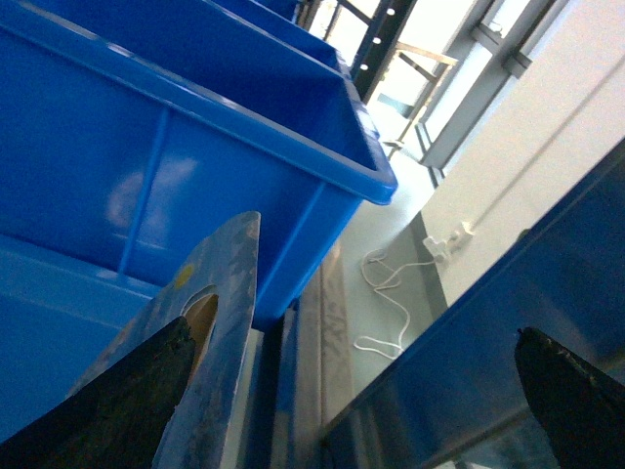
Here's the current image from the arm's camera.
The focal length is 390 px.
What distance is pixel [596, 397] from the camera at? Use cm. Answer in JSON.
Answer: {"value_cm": 7.4}
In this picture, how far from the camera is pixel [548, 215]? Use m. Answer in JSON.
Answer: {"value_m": 0.136}
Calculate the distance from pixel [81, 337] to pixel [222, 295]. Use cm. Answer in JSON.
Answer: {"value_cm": 18.4}
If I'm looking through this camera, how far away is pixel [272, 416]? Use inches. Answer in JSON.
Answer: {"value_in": 11.1}
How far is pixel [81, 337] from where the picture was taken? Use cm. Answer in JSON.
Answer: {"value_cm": 26.0}
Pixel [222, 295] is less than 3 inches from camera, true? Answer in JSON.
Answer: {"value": false}
